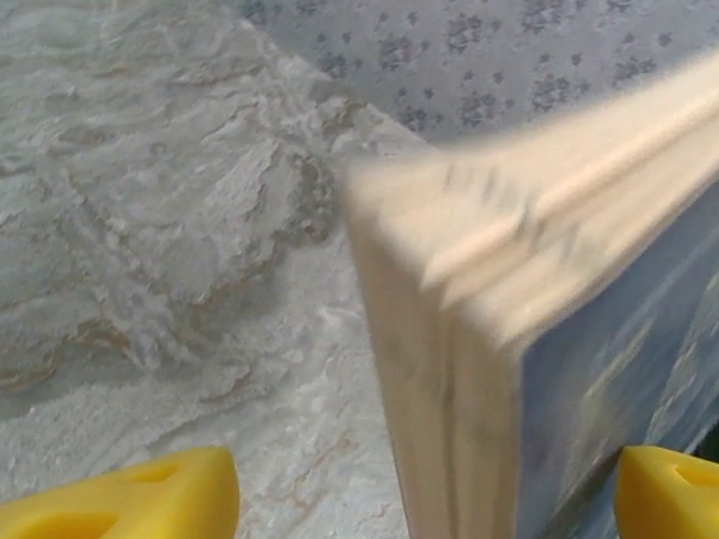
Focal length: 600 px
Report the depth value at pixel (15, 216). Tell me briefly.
Approximately 412 mm.
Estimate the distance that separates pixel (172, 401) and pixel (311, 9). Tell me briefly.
Approximately 505 mm.
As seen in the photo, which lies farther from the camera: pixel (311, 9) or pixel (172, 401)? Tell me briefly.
It's pixel (311, 9).
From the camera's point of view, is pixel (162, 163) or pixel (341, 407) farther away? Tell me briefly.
Looks like pixel (162, 163).
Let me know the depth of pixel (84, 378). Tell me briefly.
Pixel (84, 378) sits about 366 mm away.
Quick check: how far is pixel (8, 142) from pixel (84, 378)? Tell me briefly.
That's roughly 194 mm.
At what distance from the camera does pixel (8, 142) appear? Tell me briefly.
It's about 444 mm away.
